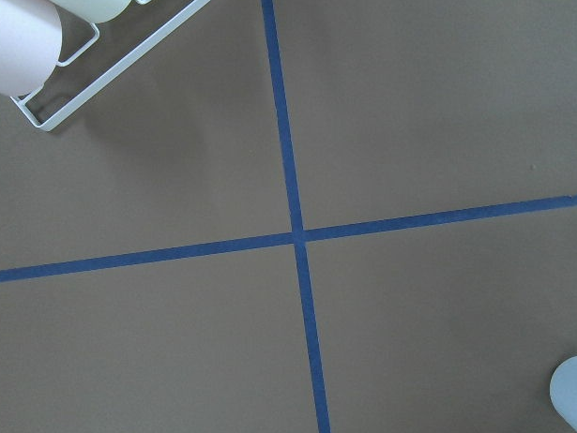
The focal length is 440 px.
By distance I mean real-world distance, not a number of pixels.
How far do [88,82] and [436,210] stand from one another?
32.0cm

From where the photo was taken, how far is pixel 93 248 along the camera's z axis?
0.37 metres

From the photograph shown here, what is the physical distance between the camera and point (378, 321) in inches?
14.52

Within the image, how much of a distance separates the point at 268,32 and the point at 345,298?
0.24 m

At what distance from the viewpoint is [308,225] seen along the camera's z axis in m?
0.37

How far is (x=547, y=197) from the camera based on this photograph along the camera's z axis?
372 mm

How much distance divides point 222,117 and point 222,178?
53 mm

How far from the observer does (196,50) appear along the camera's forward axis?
1.248 ft

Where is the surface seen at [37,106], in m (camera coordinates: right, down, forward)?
(-0.218, -0.096, 0.379)

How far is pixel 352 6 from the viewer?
1.250 feet

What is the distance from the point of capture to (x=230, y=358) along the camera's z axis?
0.37 m

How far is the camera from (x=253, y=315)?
0.37 meters

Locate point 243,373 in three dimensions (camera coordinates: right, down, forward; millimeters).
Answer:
(-38, 133, 368)

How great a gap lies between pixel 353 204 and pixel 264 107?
114 mm

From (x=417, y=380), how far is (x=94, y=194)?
1.043ft

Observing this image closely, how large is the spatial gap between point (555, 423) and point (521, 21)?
0.34m

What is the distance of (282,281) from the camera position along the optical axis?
371 millimetres

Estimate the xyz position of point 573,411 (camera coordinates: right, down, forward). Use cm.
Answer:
(21.5, 14.8, 32.7)
